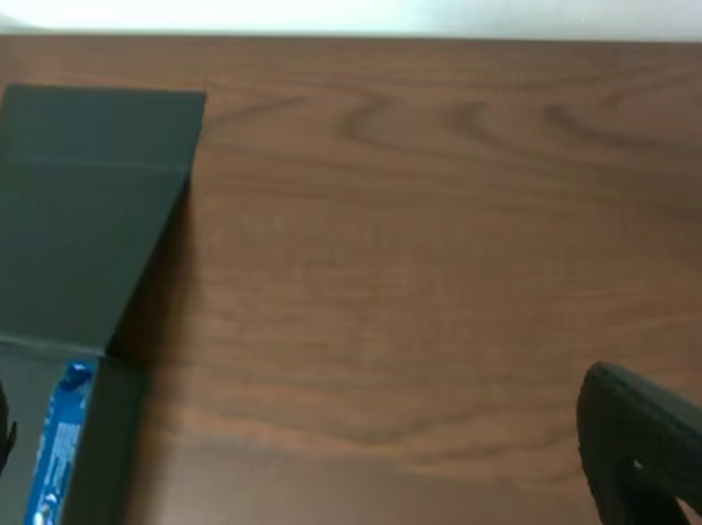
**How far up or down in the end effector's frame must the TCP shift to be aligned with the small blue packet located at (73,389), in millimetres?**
down 222

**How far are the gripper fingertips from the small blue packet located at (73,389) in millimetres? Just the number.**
360

